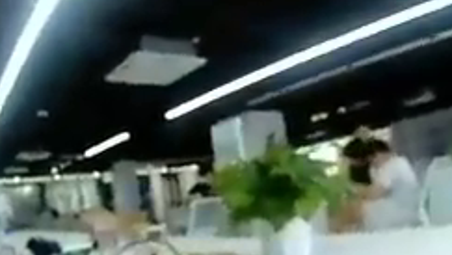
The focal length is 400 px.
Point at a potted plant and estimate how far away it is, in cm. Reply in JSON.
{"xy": [278, 188], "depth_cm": 97.2}
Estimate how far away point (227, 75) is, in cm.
509.5
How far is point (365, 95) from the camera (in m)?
5.632
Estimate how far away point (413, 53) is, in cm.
525.8
